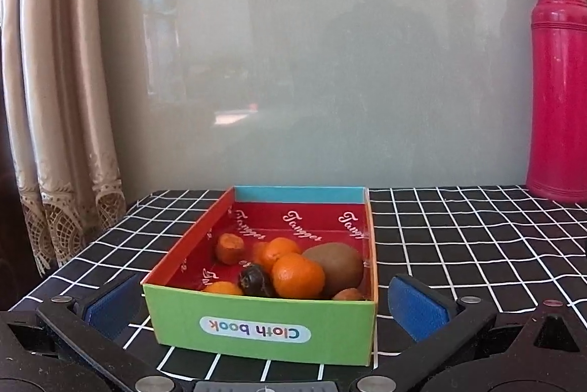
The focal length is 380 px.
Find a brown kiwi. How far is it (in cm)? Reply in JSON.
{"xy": [337, 266], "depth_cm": 31.0}
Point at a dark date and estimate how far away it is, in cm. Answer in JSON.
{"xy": [256, 282], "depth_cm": 28.9}
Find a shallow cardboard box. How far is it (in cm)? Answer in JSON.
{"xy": [266, 329], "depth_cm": 24.5}
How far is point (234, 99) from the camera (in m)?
0.663
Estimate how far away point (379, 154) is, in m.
0.634
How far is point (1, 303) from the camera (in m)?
0.619
